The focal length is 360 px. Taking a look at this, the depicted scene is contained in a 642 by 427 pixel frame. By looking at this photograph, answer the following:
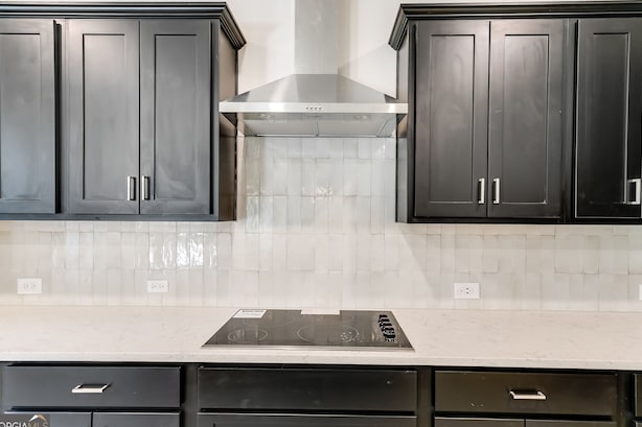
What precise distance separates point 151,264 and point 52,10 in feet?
4.46

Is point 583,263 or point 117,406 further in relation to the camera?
point 583,263

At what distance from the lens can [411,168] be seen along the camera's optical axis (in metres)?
1.74

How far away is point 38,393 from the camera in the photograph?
1.42 metres

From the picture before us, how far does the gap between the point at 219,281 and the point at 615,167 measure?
2110mm

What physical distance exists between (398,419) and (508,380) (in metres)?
0.45

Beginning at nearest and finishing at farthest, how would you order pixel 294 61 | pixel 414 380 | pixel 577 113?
pixel 414 380 → pixel 577 113 → pixel 294 61

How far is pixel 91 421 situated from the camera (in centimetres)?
143

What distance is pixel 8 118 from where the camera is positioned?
1.74 m

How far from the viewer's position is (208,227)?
213 cm

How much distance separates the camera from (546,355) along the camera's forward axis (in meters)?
1.43

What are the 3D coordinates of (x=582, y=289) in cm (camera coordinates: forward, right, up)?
(209, 149, -43)

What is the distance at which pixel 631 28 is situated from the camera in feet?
5.58

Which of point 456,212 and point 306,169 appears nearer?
point 456,212

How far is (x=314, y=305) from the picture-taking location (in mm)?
2127

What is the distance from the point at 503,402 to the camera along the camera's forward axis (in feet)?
4.62

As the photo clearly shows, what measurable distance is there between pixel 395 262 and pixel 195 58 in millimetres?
1507

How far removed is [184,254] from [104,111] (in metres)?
0.86

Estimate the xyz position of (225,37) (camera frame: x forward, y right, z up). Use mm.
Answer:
(1872, -493, 909)

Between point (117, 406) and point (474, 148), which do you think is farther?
point (474, 148)

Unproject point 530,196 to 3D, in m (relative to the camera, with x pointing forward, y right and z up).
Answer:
(1.73, 0.99, 0.08)

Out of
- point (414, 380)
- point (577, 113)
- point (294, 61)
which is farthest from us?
point (294, 61)

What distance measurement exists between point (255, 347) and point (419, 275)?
42.0 inches
